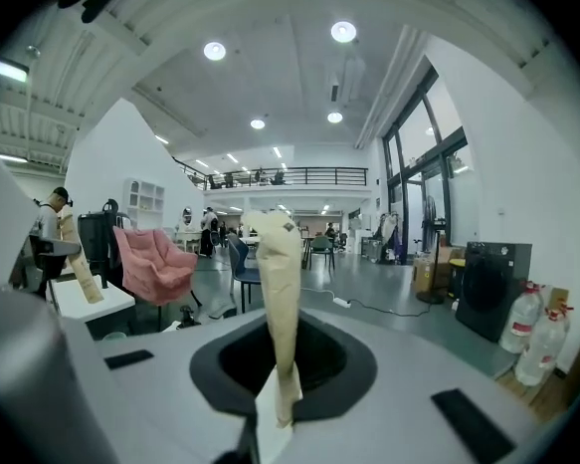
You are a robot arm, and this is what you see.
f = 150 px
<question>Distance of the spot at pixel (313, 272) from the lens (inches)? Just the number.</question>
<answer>120.4</answer>
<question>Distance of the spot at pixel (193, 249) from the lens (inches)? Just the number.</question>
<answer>156.7</answer>
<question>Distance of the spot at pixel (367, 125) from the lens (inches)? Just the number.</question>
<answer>166.9</answer>
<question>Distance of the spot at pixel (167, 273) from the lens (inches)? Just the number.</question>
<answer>45.0</answer>
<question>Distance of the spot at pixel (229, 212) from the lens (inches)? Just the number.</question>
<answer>318.3</answer>
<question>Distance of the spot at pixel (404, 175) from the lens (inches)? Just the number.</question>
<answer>137.5</answer>
